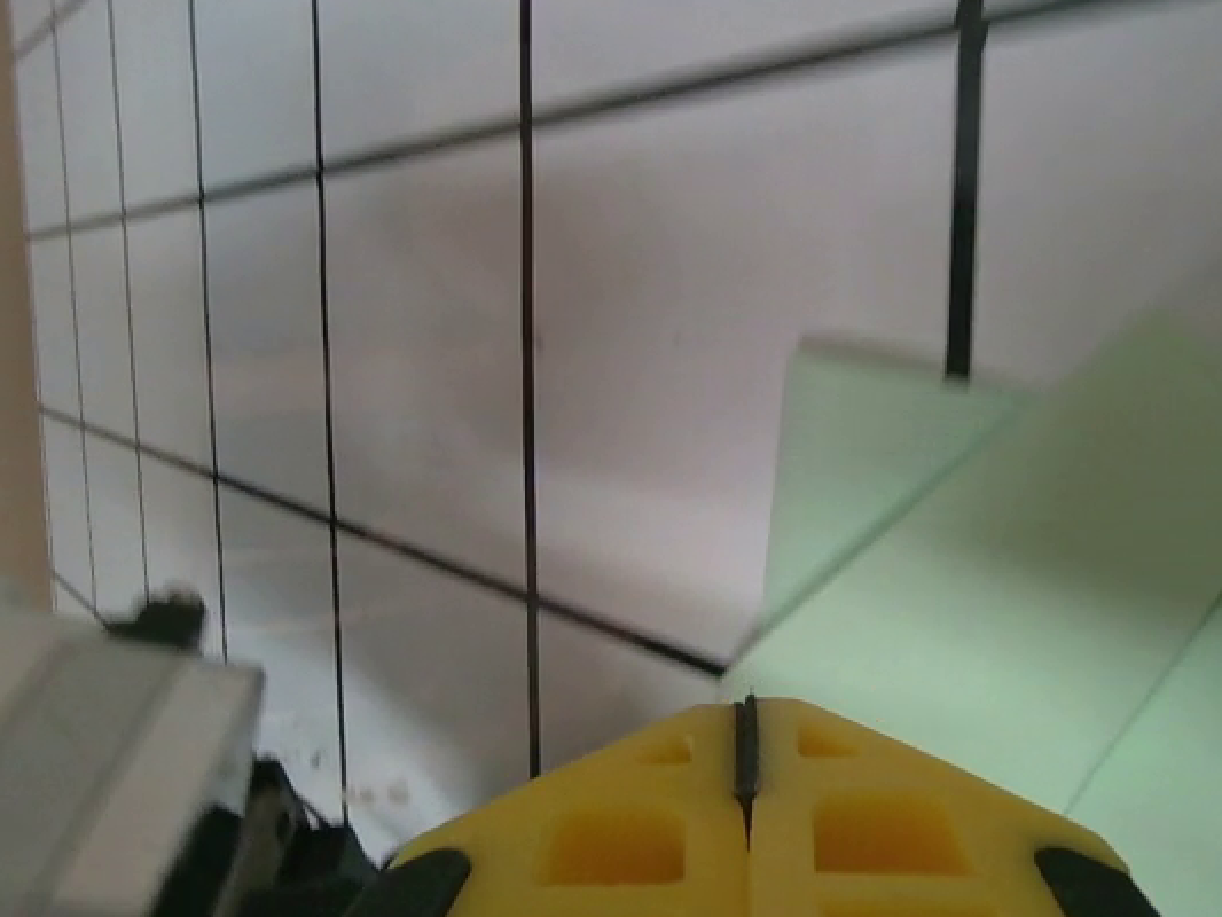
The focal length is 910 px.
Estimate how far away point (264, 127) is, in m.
0.276
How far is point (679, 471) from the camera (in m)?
0.162
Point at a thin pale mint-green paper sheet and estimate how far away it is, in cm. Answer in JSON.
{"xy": [1000, 629], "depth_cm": 12.1}
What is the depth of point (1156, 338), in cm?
10.5
